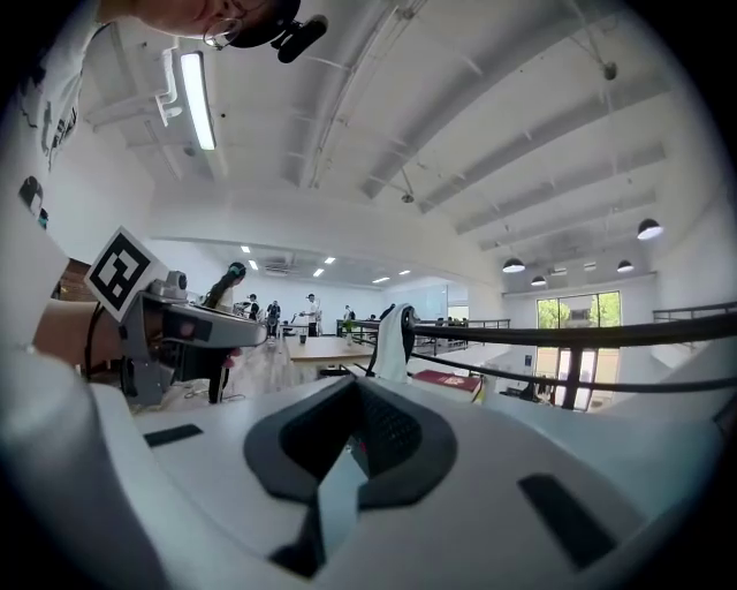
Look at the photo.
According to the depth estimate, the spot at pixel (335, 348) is 1.77 meters from the camera.
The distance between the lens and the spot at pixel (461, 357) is 4.47 meters.
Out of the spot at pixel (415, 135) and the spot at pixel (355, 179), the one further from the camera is the spot at pixel (355, 179).
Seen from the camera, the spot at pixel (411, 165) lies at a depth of 2.71 meters.
